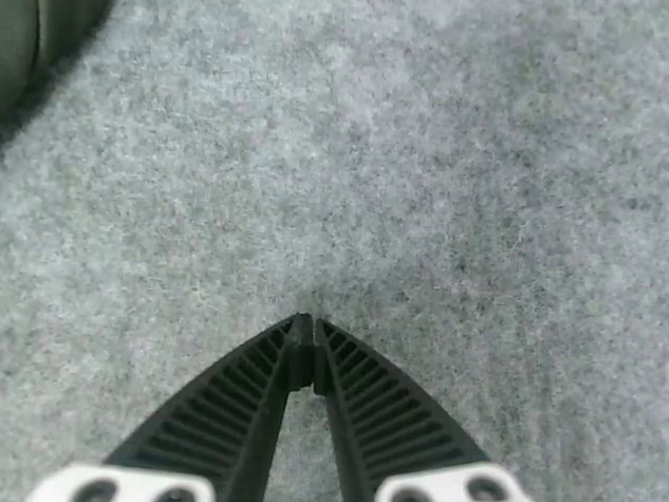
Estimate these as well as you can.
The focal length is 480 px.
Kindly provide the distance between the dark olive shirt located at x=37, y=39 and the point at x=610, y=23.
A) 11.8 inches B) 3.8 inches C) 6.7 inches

C)

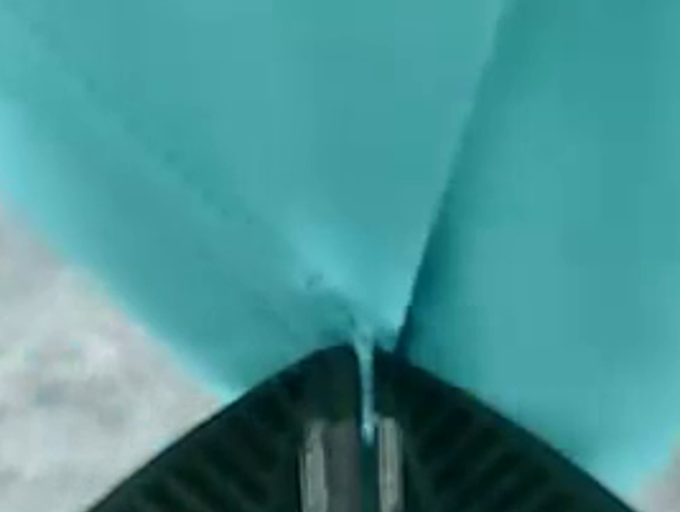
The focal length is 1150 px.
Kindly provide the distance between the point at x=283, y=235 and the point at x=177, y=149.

0.5 inches

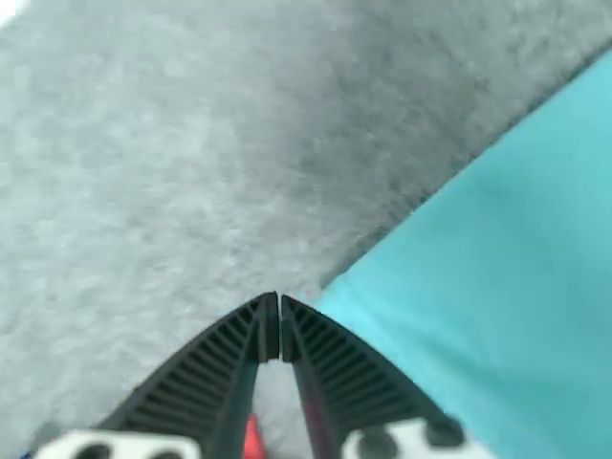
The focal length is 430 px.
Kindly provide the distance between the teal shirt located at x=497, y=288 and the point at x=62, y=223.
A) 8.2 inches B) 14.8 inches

A)

